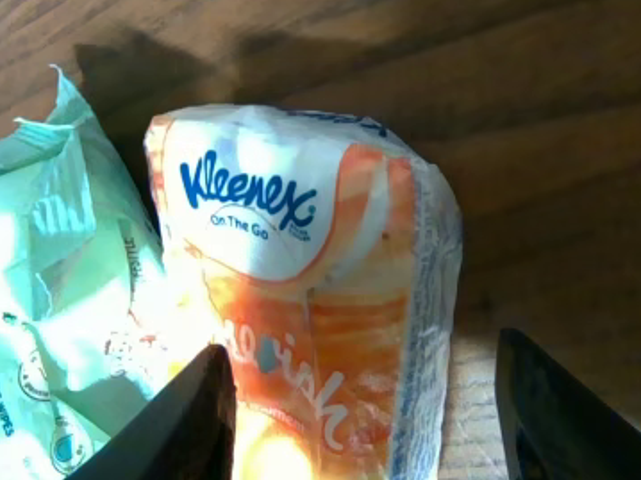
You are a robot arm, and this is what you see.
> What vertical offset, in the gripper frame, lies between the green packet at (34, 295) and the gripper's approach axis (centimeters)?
1.7 cm up
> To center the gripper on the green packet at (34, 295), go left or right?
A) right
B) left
B) left
